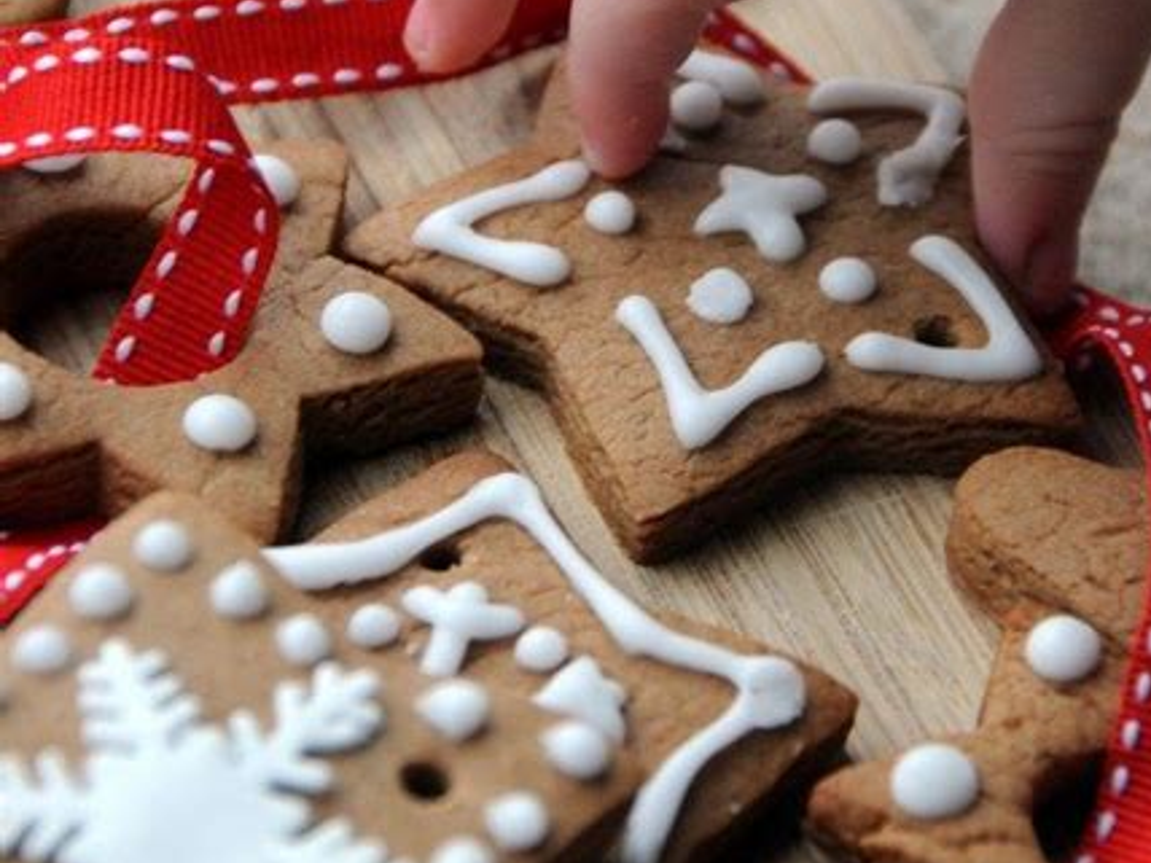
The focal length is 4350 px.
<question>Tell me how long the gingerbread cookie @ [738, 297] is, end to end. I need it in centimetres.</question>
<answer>7.2</answer>
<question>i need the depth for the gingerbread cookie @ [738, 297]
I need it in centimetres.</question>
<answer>45.7</answer>
